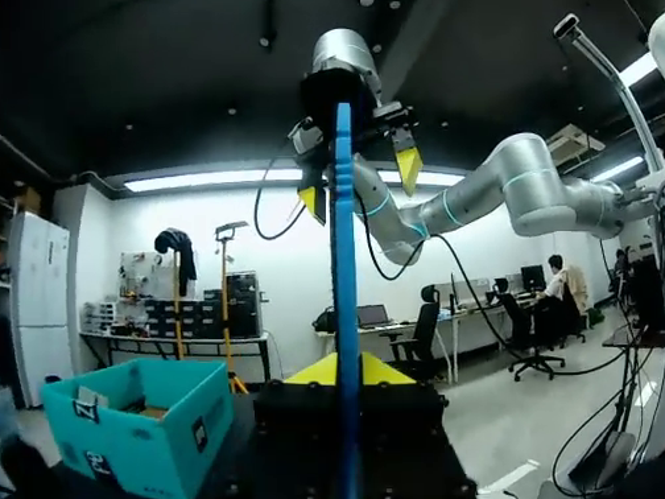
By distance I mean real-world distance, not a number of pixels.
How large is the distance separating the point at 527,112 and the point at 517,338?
3.14 meters

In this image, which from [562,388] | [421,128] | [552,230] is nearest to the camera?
[552,230]

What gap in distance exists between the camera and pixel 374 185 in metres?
0.56

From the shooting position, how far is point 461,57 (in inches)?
88.76

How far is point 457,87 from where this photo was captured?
2.74 metres

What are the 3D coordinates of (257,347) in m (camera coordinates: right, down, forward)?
(-0.856, 1.110, 2.951)

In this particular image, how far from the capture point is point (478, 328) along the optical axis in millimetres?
3250

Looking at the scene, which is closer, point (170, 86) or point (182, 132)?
point (170, 86)

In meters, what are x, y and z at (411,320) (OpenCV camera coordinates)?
(0.946, 0.852, 3.199)

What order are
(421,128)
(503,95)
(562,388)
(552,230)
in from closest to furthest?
(552,230)
(562,388)
(503,95)
(421,128)

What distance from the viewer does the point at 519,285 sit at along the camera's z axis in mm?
3411

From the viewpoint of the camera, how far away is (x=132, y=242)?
303.5cm

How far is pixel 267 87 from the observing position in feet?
8.97

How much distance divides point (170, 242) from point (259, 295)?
107.0cm

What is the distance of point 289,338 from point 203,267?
1314mm

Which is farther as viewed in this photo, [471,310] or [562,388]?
[471,310]

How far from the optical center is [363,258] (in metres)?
3.30

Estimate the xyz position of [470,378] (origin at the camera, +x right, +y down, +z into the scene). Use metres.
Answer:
(1.529, 1.436, 2.593)

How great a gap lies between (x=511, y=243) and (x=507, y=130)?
1783 mm

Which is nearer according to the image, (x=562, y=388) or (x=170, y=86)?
(x=562, y=388)

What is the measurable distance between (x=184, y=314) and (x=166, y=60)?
2718 mm

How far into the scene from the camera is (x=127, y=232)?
305.4 centimetres

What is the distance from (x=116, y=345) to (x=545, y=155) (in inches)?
162.03
